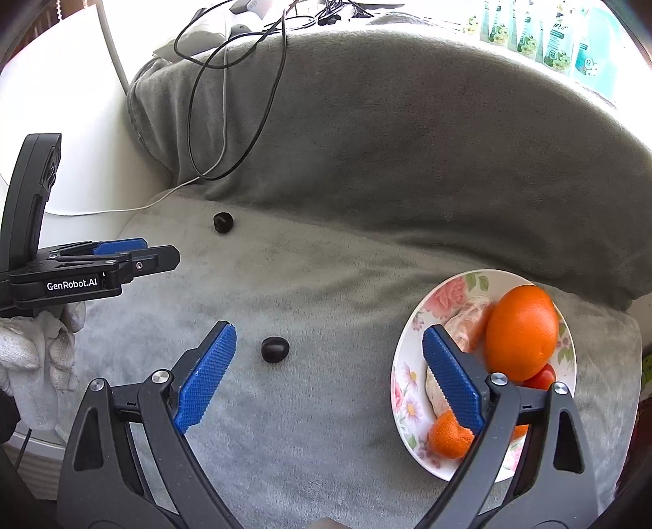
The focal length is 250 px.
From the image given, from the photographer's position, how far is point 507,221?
0.195m

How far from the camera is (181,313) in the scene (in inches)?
8.97

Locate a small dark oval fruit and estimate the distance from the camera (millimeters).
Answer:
(275, 349), 186 millimeters

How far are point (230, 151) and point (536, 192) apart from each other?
1.110 feet

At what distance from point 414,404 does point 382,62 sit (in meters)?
0.247

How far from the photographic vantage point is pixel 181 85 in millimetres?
206

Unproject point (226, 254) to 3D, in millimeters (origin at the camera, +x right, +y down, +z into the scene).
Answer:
(-112, -2, 265)

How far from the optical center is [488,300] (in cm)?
17.3

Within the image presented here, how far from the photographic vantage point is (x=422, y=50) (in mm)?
121

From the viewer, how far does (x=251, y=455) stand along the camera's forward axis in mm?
148

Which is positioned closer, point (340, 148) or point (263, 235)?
point (340, 148)

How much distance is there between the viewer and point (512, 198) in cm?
17.7

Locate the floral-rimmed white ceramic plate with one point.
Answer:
(412,350)

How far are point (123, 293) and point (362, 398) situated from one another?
1.025ft

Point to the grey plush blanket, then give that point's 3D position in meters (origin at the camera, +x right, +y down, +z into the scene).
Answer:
[326, 277], at (-0.001, 0.020, 0.235)

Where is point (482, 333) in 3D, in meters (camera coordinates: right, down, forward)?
(0.120, 0.060, 0.160)

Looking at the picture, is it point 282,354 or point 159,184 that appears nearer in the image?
point 282,354

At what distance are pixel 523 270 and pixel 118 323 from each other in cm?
48.0

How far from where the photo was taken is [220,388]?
18.4cm

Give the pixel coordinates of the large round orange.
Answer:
[522, 330]
